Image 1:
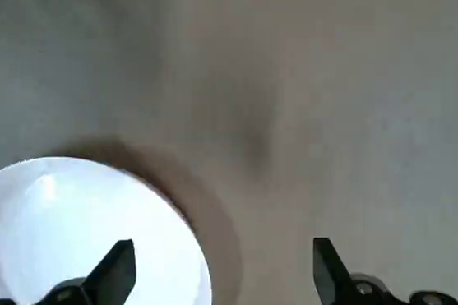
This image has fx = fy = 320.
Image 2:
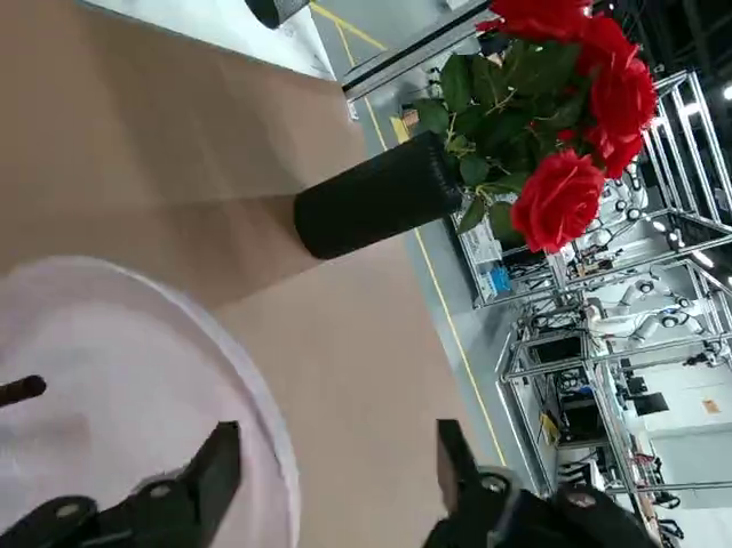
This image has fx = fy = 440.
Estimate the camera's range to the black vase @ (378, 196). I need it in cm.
Around 49.6 centimetres
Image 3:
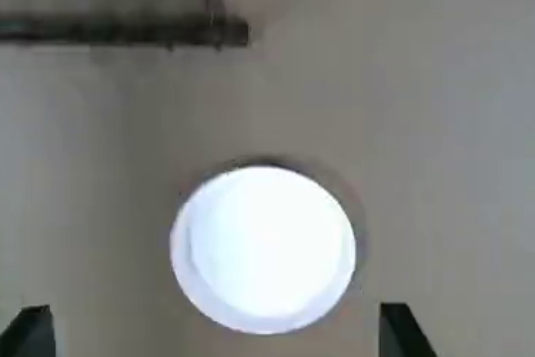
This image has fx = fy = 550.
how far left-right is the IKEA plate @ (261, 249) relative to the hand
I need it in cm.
Right: 1.8 centimetres
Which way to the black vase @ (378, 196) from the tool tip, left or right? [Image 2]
Right
